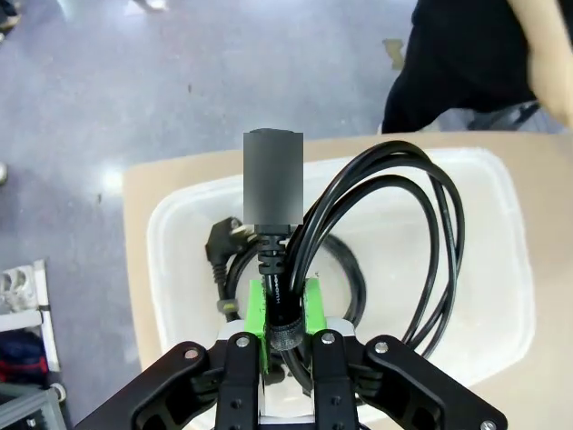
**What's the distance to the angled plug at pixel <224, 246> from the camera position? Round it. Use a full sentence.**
The angled plug at pixel <224, 246> is at a depth of 1ft.

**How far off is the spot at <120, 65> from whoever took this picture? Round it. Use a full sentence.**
Seen from the camera, the spot at <120, 65> lies at a depth of 5ft.

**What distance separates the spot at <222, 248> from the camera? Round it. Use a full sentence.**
In this image, the depth of the spot at <222, 248> is roughly 1ft.

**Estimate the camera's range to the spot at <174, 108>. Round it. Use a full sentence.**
The estimated depth of the spot at <174, 108> from the camera is 4ft.

